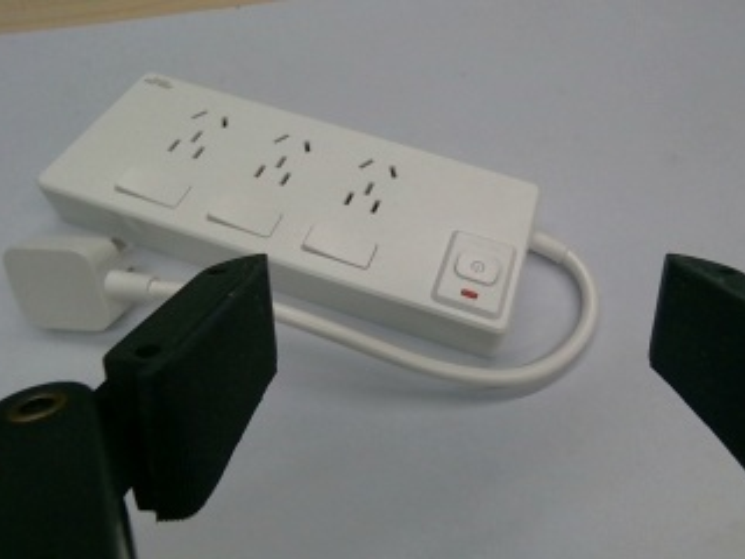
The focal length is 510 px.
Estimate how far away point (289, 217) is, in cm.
22.2
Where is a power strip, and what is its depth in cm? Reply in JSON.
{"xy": [206, 175], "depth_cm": 23.0}
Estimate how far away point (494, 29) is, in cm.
36.3
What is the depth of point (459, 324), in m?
0.21
